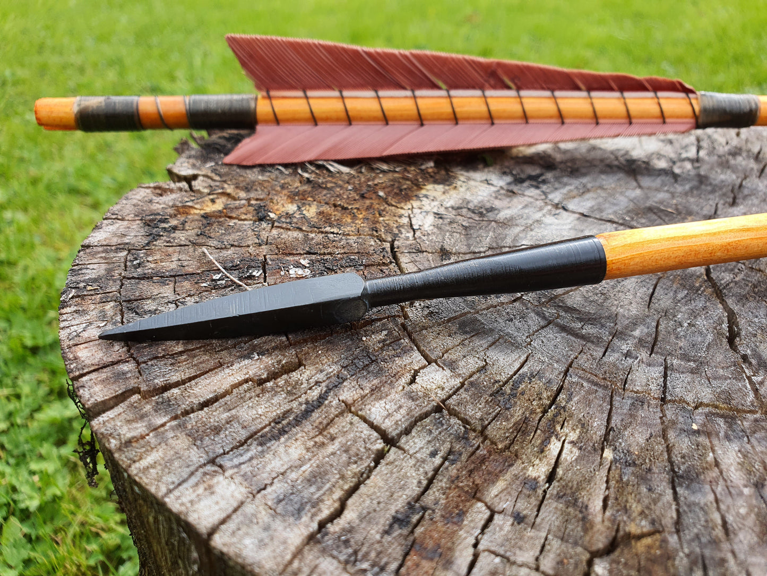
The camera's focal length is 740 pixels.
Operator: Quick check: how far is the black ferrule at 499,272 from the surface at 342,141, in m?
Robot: 0.097 m.
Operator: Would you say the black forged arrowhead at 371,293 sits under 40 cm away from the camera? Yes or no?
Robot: Yes.
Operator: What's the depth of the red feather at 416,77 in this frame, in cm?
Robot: 27.0 cm.
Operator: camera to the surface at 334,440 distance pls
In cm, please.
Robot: 15.9 cm.
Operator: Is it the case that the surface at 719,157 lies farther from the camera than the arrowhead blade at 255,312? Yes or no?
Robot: Yes.
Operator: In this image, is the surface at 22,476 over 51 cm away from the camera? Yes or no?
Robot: No.
